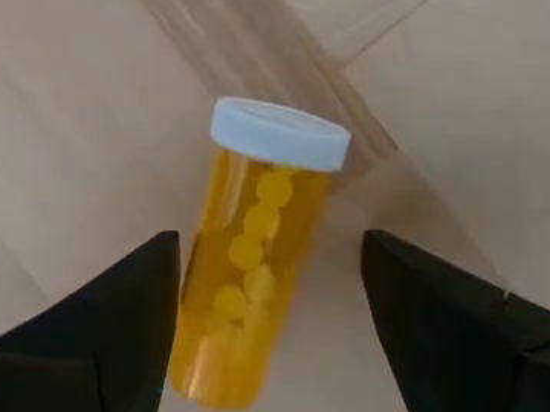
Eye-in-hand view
how far is the white cap at pixel column 280, row 135 away from the gripper tips
3.3 centimeters
